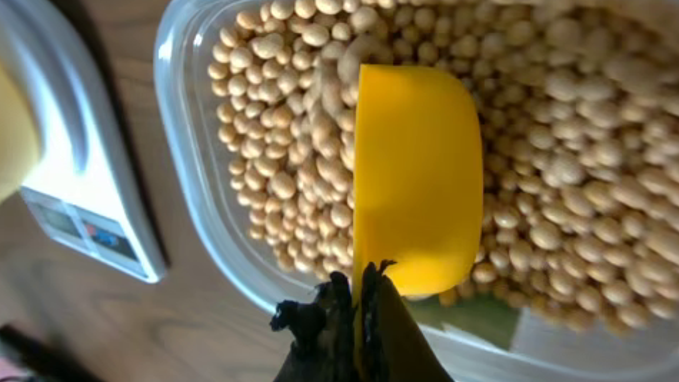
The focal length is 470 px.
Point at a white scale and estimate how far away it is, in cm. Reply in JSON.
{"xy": [79, 191], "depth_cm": 32.7}
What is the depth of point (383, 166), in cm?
11.3
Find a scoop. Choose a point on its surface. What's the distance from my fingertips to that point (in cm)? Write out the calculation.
Where the fingertips would meet: pixel (342, 321), depth ≈ 9.5 cm
Scoop: pixel (419, 168), depth ≈ 11.4 cm
Ahead = object depth − fingertip depth = 11.4 − 9.5 = 1.9 cm
Right of the fingertips ≈ 1.9 cm
Down from the fingertips ≈ -3.1 cm
Straight-line distance = √(ahead² + right² + down²) = √(1.9² + 1.9² + (-3.1)²) = 4.1 cm
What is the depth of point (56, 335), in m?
0.59
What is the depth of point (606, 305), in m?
0.12
